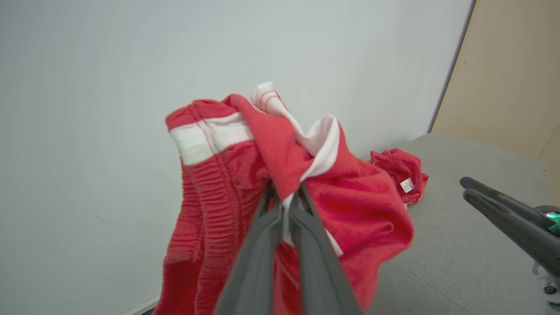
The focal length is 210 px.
Which one is farther, camera-wise: the spot at pixel (414, 196) or the spot at pixel (149, 15)? -> the spot at pixel (414, 196)
Not the pixel distance, the real one: how far is the spot at pixel (149, 15) from the spot at pixel (489, 31)? -> 1517 millimeters
What's nearer the camera in this picture, the spot at pixel (489, 31) or the spot at pixel (340, 47)? -> the spot at pixel (340, 47)
Distance of the spot at pixel (106, 87) from camera < 200 millimeters? -> nope
Find the distance between the spot at pixel (454, 267) and the camera. -> 396 millimeters
